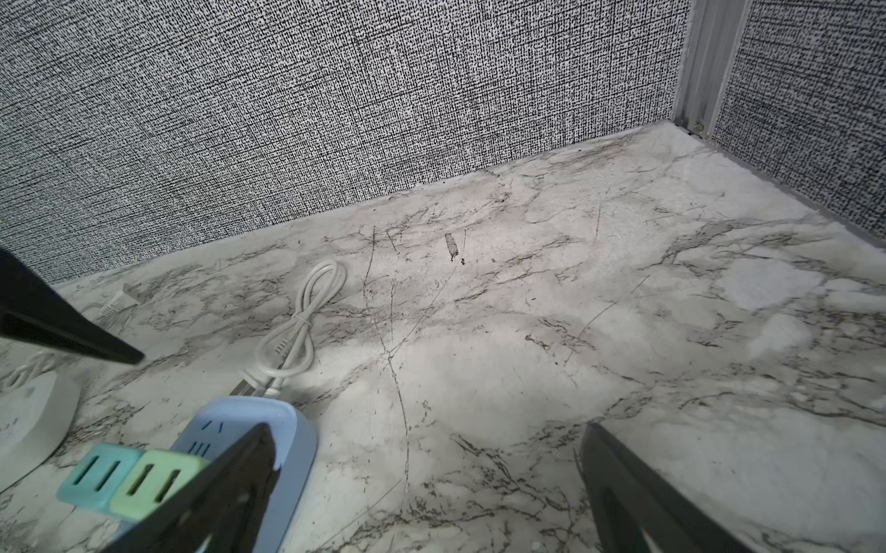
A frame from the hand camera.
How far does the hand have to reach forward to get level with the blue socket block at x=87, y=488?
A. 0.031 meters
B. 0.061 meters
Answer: A
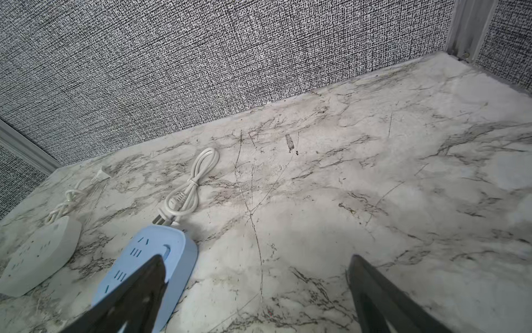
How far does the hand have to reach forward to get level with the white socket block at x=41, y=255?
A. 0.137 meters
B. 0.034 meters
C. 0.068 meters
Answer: A
